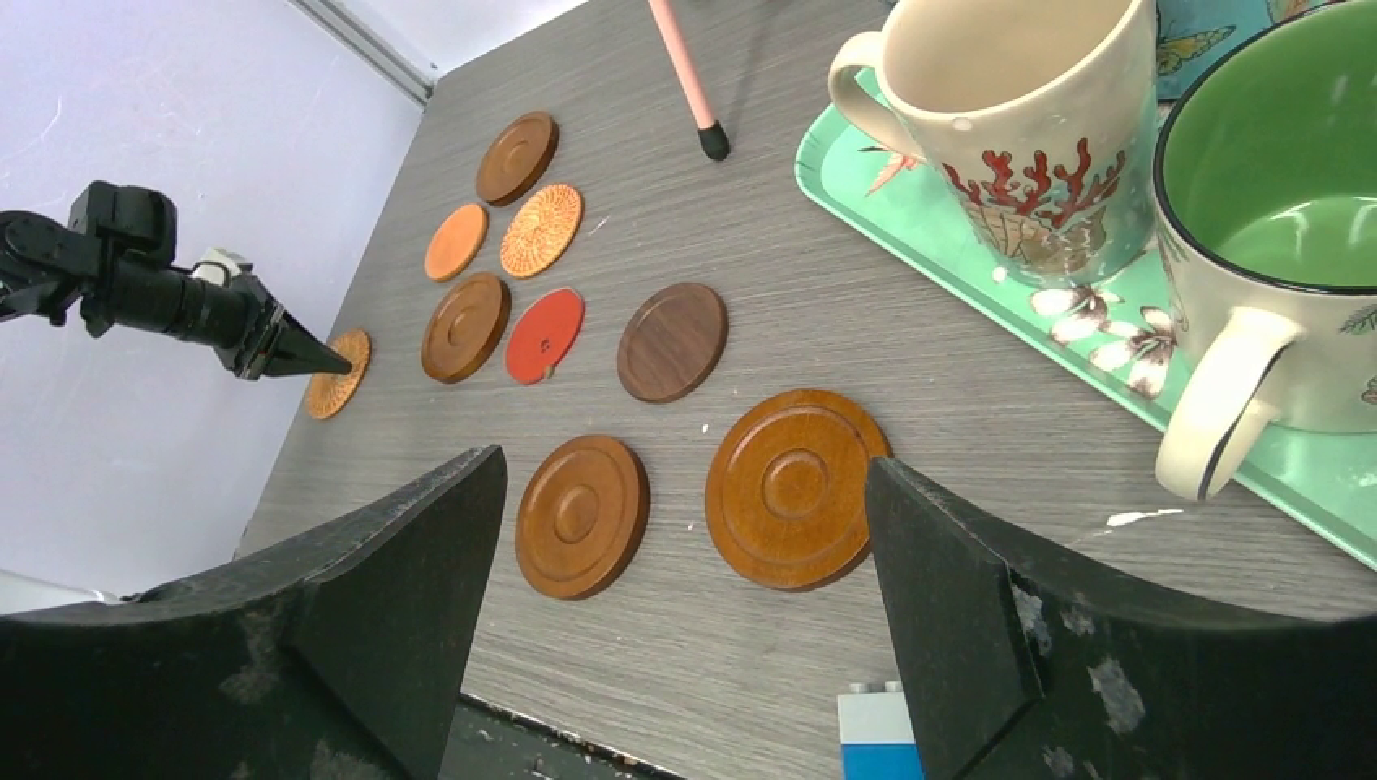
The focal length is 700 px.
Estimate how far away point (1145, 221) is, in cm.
30.4
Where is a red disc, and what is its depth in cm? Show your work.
Position in the image: (552, 320)
Opposite edges: (515, 379), (573, 291)
Span in the image = sqrt((573 - 515)**2 + (379 - 291)**2) = 105 px
Real span ~ 8.6 cm
Depth = focal length * real span / span in the image = 700 * 8.6 / 105 = 57.3 cm
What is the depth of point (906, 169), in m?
0.42
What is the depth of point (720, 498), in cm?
39.9
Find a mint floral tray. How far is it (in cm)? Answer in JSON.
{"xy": [1096, 325], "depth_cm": 32.3}
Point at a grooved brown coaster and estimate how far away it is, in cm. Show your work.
Position in the image: (671, 348)
Opposite edges: (626, 389), (718, 297)
Span in the image = sqrt((718 - 626)**2 + (389 - 297)**2) = 130 px
Real span ~ 8.9 cm
Depth = focal length * real span / span in the image = 700 * 8.9 / 130 = 47.9 cm
